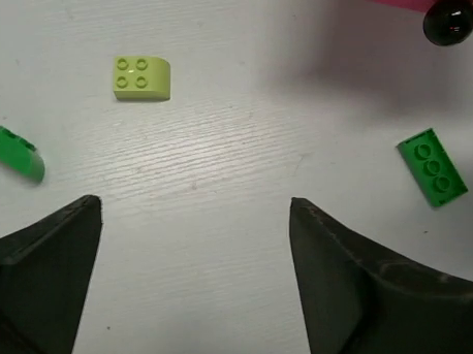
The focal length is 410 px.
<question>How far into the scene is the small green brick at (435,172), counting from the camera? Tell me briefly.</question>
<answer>About 35.5 centimetres from the camera.</answer>
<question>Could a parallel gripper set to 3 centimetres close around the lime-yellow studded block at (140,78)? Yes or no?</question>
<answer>no</answer>
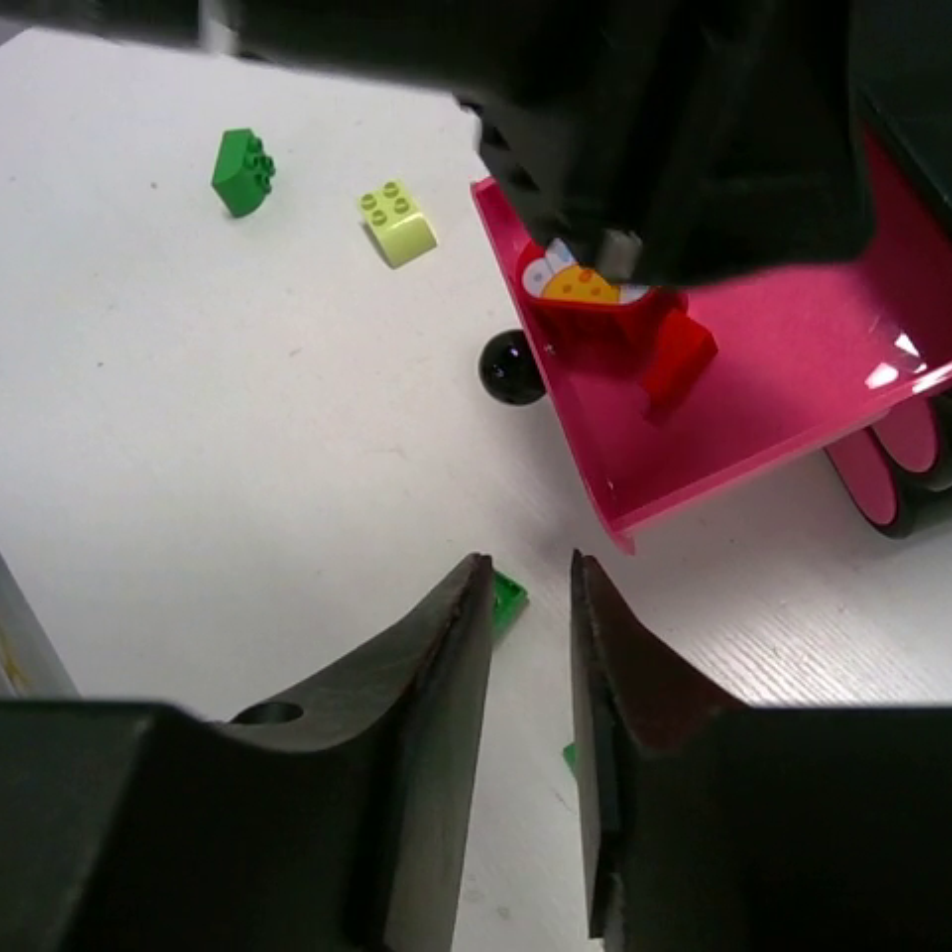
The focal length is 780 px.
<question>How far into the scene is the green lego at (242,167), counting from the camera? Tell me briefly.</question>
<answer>About 50.3 centimetres from the camera.</answer>
